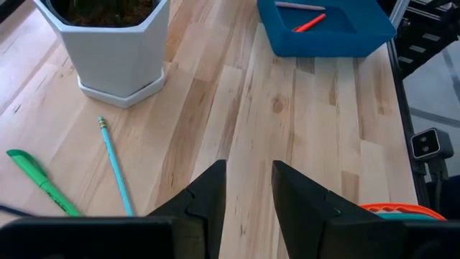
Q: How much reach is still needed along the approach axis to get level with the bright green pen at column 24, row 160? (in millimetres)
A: ~154 millimetres
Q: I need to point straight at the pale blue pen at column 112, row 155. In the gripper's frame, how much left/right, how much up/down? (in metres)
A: 0.170 metres to the left / 0.080 metres down
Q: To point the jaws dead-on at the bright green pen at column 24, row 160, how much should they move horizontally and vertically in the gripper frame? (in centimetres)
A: 26.3 centimetres to the left / 7.4 centimetres down
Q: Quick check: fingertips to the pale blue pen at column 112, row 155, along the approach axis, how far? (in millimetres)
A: ~182 millimetres
